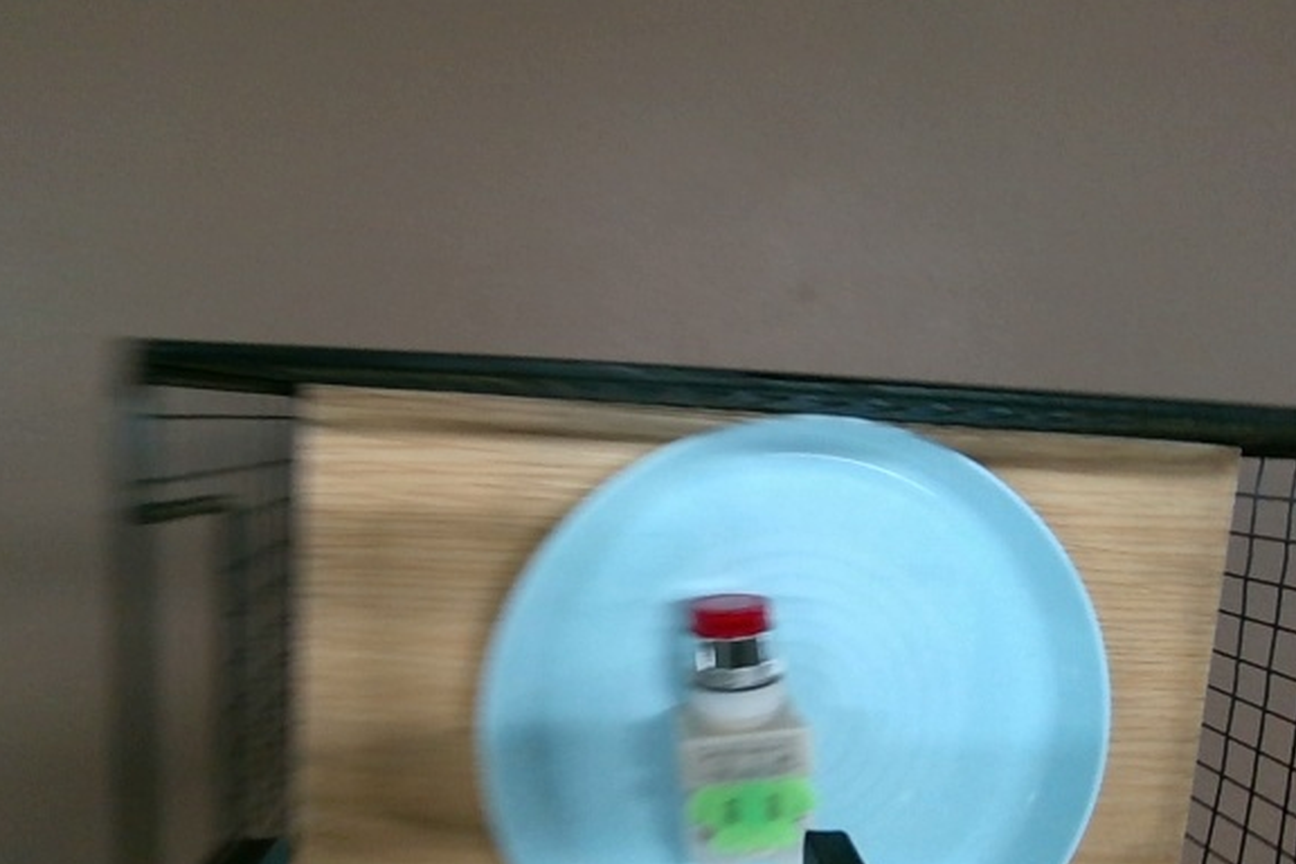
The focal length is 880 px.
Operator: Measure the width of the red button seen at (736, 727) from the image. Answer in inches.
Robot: Something like 1.5 in.
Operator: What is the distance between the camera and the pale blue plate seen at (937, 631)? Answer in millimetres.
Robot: That's 273 mm.
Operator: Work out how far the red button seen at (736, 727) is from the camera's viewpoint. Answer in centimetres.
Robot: Roughly 26.6 cm.
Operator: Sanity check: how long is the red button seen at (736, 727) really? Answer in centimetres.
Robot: I'd guess 8.3 cm.
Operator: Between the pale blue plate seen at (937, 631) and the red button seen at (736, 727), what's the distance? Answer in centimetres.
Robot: roughly 7.1 cm
